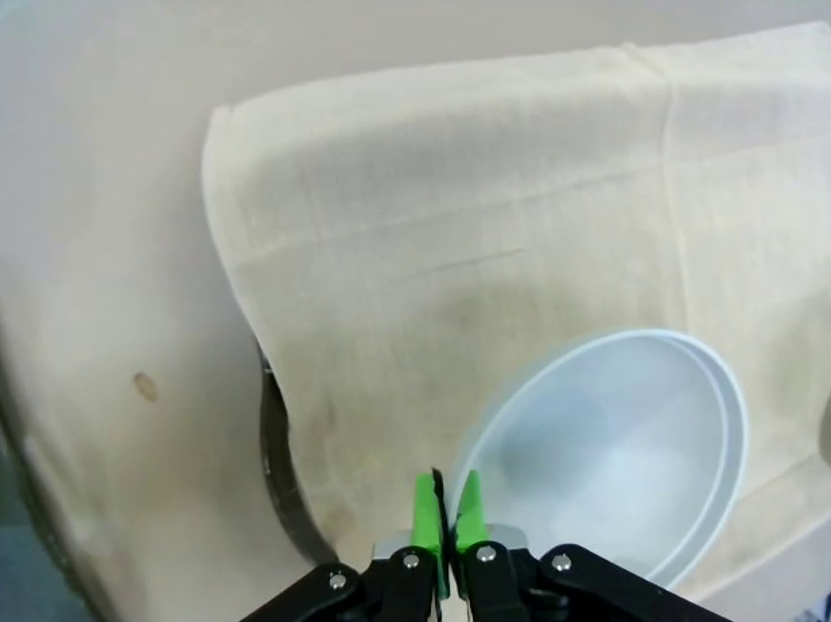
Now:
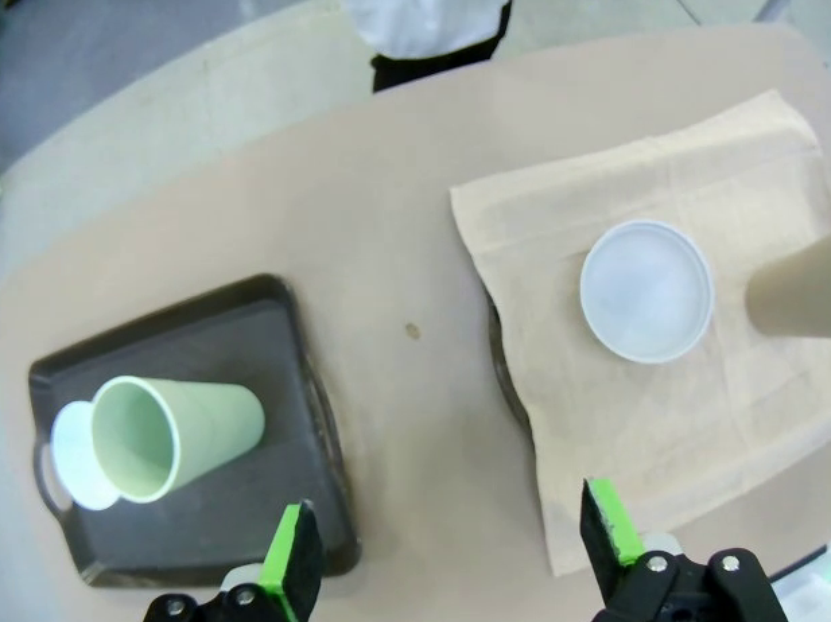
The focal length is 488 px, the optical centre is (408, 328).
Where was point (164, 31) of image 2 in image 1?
out of view
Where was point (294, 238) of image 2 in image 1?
out of view
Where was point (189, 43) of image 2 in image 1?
out of view
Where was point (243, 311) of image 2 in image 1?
out of view
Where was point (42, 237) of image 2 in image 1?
out of view
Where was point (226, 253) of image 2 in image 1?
out of view
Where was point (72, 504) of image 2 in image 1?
out of view
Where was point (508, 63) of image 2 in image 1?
out of view
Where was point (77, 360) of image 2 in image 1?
out of view
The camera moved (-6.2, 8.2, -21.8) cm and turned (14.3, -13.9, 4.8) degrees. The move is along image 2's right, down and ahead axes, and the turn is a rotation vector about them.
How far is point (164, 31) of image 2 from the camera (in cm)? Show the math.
Same point in image 1: out of view, so can't triangulate
Estimated depth: about 129.2 cm
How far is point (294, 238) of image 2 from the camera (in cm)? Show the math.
Same point in image 1: out of view, so can't triangulate
Estimated depth: about 44.0 cm
